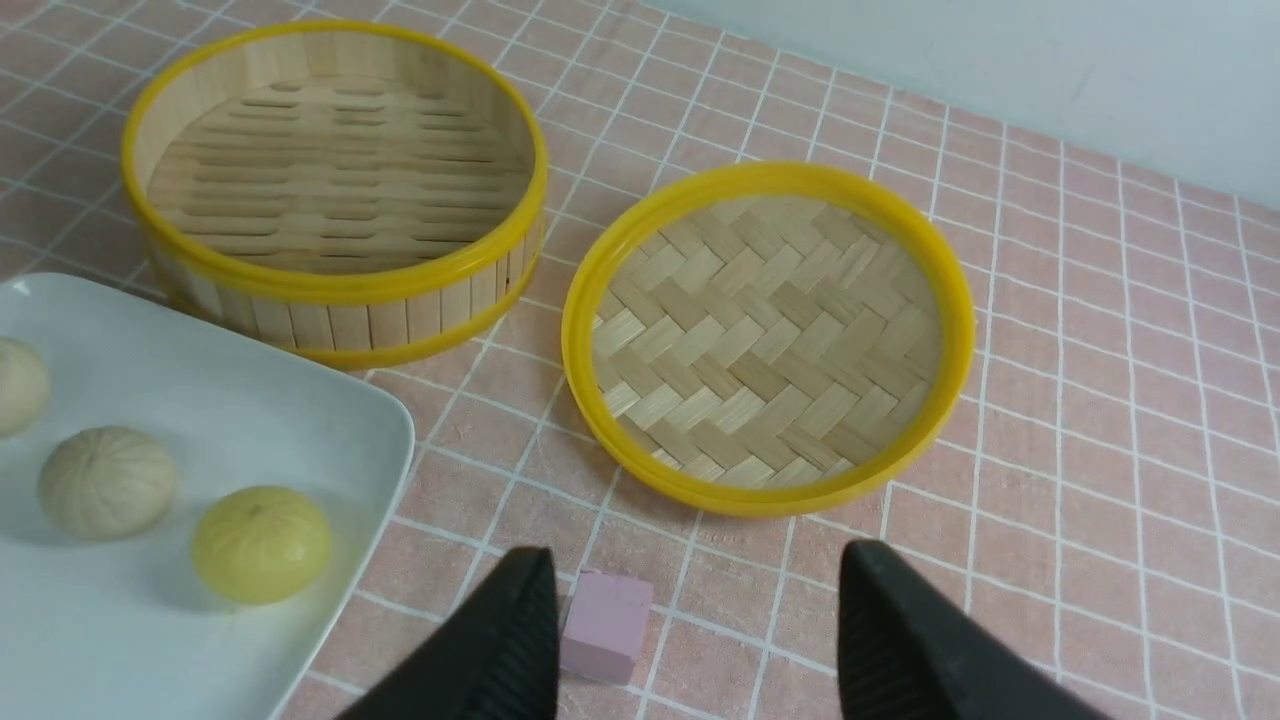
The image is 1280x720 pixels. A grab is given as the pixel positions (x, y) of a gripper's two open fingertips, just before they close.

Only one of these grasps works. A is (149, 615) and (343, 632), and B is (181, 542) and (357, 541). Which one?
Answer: B

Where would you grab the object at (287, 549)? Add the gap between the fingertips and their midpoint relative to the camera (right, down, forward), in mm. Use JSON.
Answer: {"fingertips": [[175, 594], [353, 524]], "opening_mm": 77, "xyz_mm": [-176, 82, 410]}

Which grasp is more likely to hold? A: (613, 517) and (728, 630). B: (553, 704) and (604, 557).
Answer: B

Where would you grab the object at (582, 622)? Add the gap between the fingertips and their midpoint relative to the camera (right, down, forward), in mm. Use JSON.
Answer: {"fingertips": [[544, 618], [661, 649]], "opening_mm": 56, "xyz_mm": [-26, 119, 418]}

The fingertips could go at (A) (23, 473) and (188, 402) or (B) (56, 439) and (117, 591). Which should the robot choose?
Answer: B

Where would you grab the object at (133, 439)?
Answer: [[29, 540], [199, 457]]

